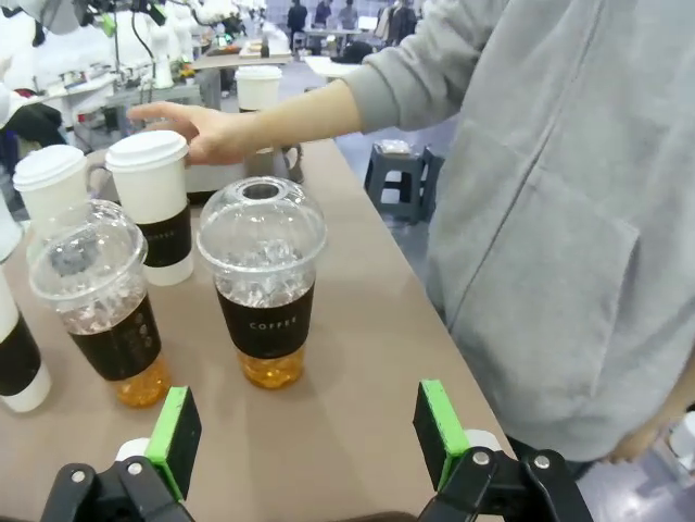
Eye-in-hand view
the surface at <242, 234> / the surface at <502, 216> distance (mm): 232
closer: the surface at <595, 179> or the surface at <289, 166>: surface at <595, 179>
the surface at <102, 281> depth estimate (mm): 209
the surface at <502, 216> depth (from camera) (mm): 339
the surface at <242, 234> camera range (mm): 236
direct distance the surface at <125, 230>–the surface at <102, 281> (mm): 40
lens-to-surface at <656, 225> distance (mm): 215
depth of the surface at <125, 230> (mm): 230
